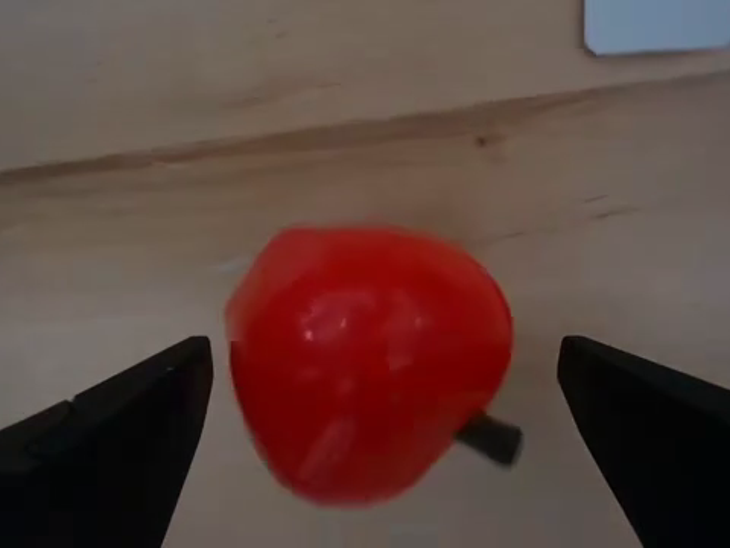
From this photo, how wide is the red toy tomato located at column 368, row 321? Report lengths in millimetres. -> 52 millimetres
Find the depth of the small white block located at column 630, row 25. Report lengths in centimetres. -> 11.8 centimetres
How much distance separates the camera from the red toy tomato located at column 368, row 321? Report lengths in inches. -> 3.2 inches
